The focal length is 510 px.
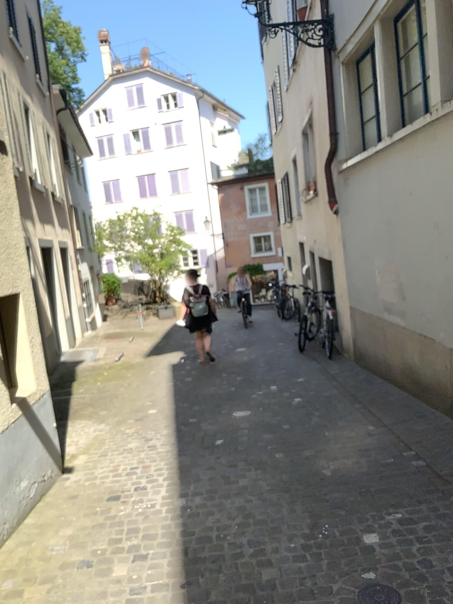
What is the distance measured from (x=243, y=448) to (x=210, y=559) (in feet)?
5.26

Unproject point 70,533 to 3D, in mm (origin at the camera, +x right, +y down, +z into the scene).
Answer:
(-955, 1420, 3092)

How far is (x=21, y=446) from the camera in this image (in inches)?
137

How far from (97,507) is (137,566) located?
0.84m

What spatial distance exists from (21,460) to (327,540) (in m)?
2.08

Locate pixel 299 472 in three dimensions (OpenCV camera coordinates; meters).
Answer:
(0.52, 1.23, 3.63)

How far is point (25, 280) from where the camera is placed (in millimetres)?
3912

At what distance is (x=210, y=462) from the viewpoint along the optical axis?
4004 mm

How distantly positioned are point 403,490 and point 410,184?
2627 mm

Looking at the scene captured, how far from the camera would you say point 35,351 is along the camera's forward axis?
412 cm

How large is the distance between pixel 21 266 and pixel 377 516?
2.99 m

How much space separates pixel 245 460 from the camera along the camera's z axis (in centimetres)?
397

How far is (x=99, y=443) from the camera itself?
15.6ft

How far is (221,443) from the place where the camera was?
174 inches

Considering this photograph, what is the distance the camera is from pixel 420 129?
425cm

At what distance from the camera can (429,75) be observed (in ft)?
13.4

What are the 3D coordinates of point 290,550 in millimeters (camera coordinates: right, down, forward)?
(331, 1315, 2674)
